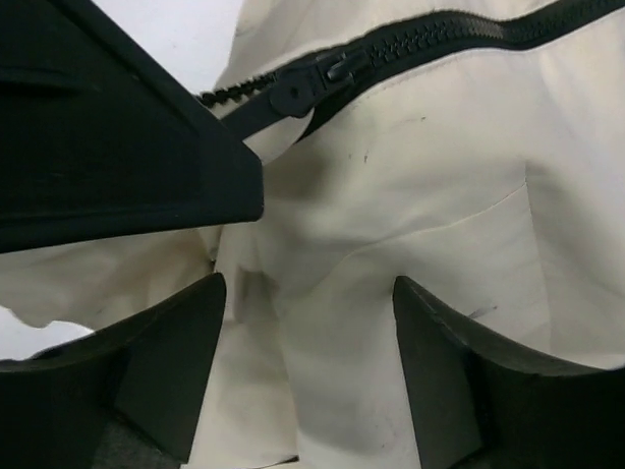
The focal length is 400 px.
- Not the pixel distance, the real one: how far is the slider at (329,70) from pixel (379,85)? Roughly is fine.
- 2 centimetres.
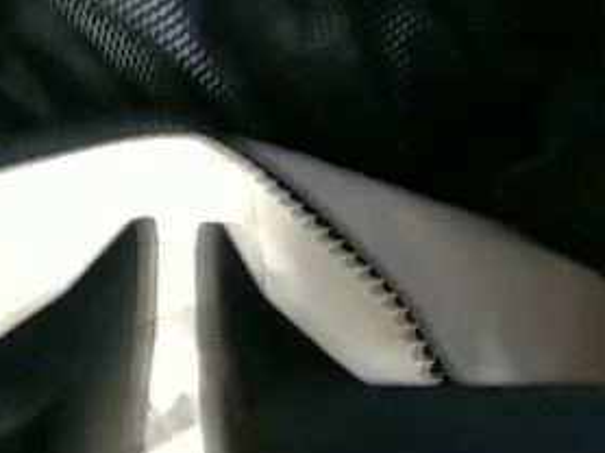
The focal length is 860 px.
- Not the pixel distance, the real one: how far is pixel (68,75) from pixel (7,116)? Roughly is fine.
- 2 centimetres.
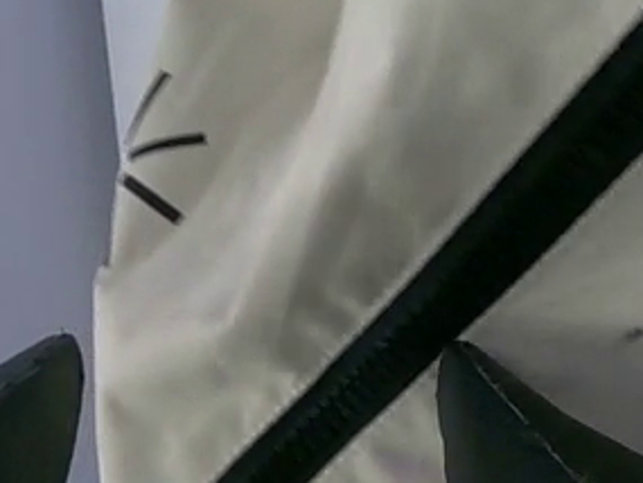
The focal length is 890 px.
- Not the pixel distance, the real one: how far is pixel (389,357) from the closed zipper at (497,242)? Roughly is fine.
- 3 centimetres.
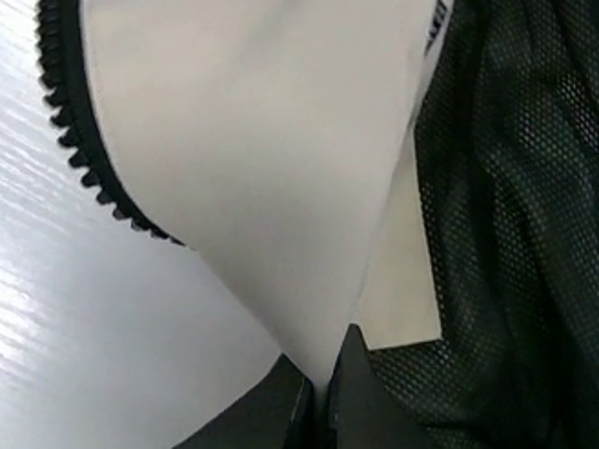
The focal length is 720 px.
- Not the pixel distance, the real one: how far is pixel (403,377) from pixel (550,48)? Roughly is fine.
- 14 centimetres.
